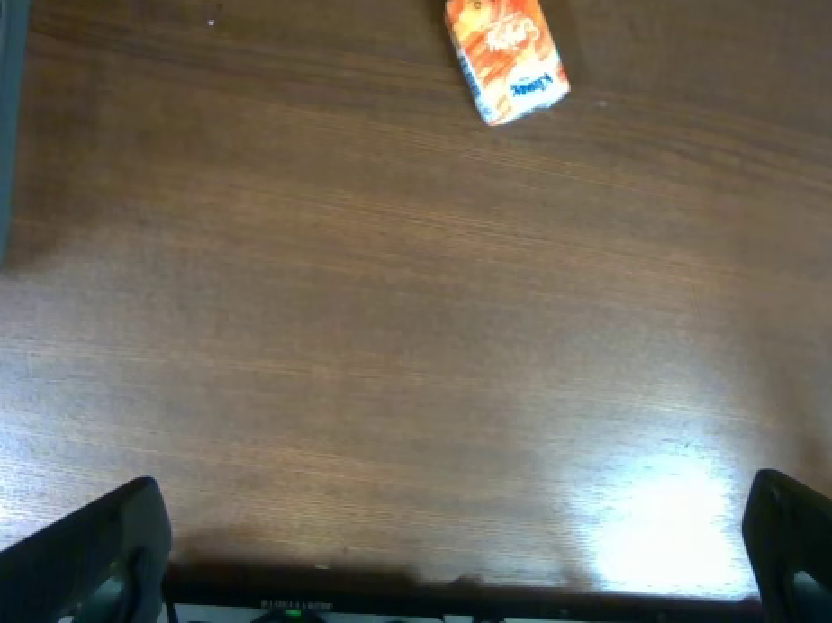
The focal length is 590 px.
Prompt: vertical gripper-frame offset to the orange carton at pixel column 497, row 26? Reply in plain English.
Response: To bring the jaws onto the orange carton at pixel column 497, row 26 vertically in the wrist view, the gripper should travel 66 millimeters up.

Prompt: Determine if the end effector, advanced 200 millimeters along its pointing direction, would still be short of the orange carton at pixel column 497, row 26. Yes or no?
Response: yes

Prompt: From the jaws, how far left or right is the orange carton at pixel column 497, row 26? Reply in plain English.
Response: Lining my fingers up with the orange carton at pixel column 497, row 26 takes a sideways move of 22 millimeters right.

